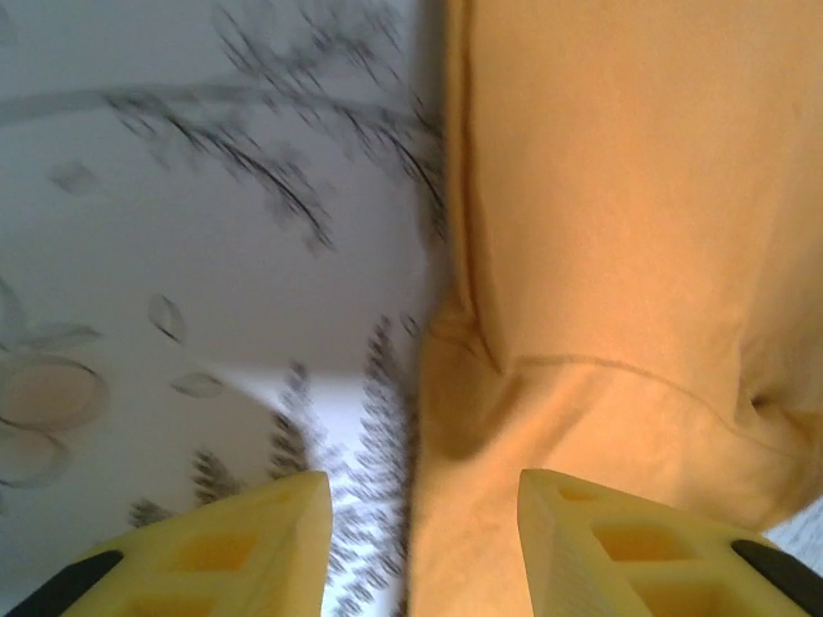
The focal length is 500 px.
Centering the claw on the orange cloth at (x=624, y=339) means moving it 5.3 cm to the right and 0.7 cm up.
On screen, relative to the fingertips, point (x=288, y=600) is lower.
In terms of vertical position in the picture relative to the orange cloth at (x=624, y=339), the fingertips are further down.
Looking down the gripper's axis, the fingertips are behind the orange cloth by 4.6 cm.
